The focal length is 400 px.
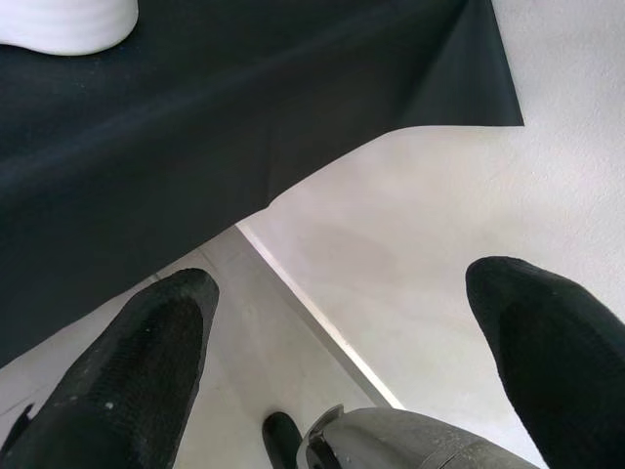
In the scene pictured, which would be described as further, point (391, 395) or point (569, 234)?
point (391, 395)

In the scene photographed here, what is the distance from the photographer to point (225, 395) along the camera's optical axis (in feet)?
2.530

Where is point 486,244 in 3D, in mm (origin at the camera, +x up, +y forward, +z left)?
(-8, 425, -177)

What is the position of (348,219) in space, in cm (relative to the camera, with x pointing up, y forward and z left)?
(2.4, 55.5, -3.9)

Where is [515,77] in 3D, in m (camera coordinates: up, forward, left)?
(0.125, 0.313, -0.152)

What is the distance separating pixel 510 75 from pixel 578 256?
178 millimetres

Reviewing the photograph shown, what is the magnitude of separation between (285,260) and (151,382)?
0.712 meters

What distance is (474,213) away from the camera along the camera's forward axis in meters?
0.413

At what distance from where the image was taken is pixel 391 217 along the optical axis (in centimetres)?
49.3

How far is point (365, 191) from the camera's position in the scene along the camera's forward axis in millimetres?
496

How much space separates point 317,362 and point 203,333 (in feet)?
2.589

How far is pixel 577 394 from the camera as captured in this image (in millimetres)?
66

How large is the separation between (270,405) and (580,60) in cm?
72.8

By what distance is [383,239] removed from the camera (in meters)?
0.528

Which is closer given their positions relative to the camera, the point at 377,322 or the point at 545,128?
the point at 545,128

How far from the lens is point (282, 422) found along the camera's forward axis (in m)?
0.757

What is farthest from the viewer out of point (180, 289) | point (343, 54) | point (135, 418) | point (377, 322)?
point (377, 322)

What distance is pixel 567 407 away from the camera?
67 millimetres

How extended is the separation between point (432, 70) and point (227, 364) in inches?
26.41

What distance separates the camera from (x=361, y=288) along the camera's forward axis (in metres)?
0.643

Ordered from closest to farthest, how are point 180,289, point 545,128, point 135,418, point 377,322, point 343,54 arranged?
point 135,418, point 180,289, point 343,54, point 545,128, point 377,322

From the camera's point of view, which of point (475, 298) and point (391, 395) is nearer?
point (475, 298)

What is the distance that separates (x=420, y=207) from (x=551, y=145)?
0.503 ft
